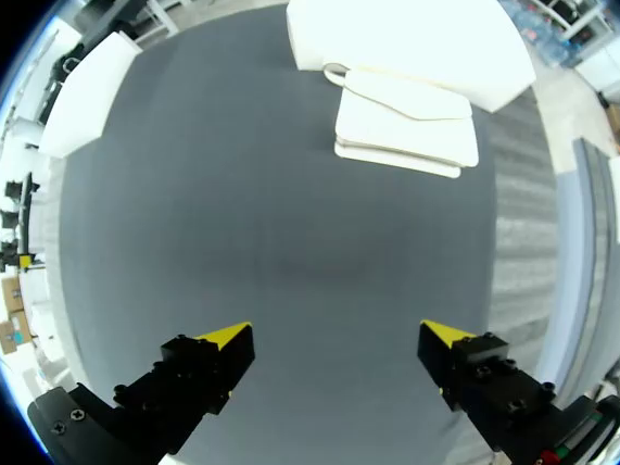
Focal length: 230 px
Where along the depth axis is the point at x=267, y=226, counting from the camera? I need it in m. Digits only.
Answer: 0.330
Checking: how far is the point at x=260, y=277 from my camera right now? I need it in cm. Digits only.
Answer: 32.9
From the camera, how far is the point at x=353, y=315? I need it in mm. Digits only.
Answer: 312
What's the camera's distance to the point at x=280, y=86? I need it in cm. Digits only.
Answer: 33.7
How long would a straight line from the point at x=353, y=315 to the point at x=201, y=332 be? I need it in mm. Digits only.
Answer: 257
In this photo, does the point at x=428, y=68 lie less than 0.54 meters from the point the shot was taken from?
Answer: yes
